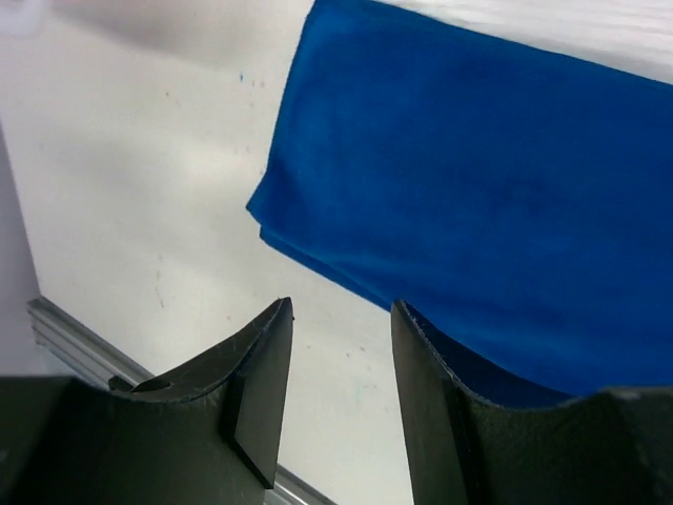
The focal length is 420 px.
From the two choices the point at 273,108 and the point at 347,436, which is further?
the point at 347,436

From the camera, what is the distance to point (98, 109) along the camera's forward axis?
363 mm

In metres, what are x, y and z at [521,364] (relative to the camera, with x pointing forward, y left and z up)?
(0.230, -0.098, -0.059)

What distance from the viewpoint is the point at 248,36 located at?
258 mm

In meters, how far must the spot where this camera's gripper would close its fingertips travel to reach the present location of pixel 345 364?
0.18

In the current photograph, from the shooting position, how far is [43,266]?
1.773 ft

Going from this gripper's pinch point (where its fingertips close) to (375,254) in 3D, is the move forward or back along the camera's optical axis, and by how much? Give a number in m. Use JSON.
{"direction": "forward", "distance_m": 0.107}

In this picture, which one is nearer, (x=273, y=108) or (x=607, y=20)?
(x=607, y=20)

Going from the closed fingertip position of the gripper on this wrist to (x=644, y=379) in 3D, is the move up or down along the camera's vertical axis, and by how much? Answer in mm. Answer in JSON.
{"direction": "down", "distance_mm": 40}

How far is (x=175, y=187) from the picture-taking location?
13.62 inches

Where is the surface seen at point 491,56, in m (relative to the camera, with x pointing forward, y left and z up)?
(0.194, -0.069, 0.096)

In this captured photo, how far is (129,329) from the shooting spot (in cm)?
47.7

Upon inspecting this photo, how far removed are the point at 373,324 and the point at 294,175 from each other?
11.5 centimetres

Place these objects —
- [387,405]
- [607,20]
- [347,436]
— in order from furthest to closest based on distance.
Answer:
[347,436], [387,405], [607,20]

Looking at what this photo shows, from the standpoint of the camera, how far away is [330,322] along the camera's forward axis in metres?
0.31

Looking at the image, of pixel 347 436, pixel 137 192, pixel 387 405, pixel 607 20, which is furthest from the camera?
pixel 137 192

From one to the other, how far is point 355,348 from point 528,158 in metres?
0.18

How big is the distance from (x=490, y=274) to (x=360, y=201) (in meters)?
0.09

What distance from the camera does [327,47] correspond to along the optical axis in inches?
9.13

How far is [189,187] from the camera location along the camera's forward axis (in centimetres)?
33.6

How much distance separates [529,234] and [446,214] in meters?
0.04

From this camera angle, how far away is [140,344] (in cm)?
47.6

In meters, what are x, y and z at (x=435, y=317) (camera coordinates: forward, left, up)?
(0.247, -0.054, -0.035)

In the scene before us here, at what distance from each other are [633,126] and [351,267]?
0.16m

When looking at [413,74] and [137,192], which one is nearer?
[413,74]

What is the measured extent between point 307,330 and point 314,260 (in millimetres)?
68

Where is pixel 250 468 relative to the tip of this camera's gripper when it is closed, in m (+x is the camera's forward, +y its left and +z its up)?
(-0.064, 0.018, -0.026)
